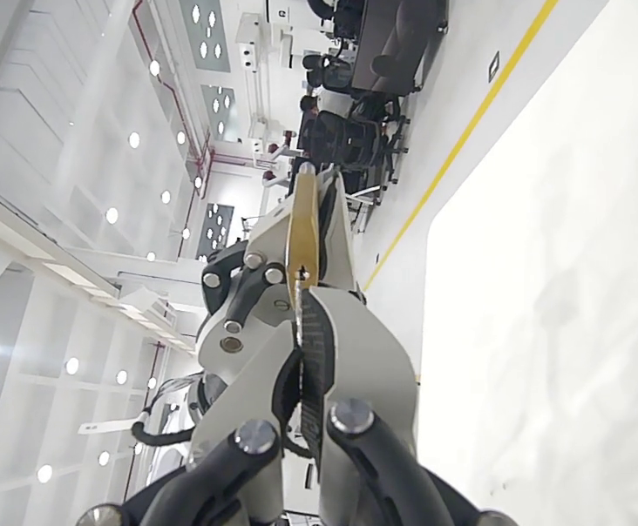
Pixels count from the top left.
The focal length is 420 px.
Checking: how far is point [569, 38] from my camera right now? 1.70 metres
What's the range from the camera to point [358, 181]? 5.25 metres
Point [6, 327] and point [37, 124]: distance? 2.14 metres
